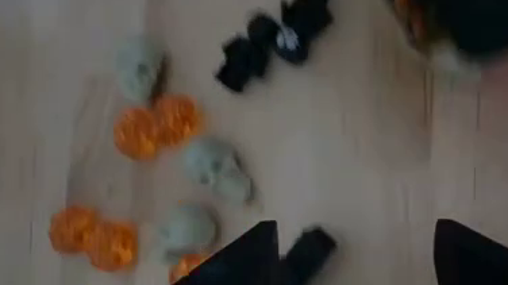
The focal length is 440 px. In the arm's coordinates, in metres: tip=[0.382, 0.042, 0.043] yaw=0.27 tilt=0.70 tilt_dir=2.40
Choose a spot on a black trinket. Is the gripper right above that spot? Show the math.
Black trinket: pixel (307, 255)
Spot straight below the gripper: (402, 245)
Offset right in the picture ≈ -0.030 m
Offset up in the picture ≈ -0.004 m
Picture right, in the arm's axes = (cos(yaw), sin(yaw)) = (cos(0.27), sin(0.27)) = (0.964, 0.267)
Picture up, in the arm's axes = (-sin(yaw), cos(yaw)) = (-0.267, 0.964)
Move = offset right · picture right + offset up · picture up = -0.030 · (0.964, 0.267) + (-0.004) · (-0.267, 0.964) = (-0.028, -0.012) m
Target = tip + move = (0.382, 0.042) + (-0.028, -0.012) = (0.354, 0.030) m
Distance to move = √((-0.028)² + (-0.012)²) = 0.030 m
Lined up (within 0.02 m)? 0.030 ≥ 0.02, so no
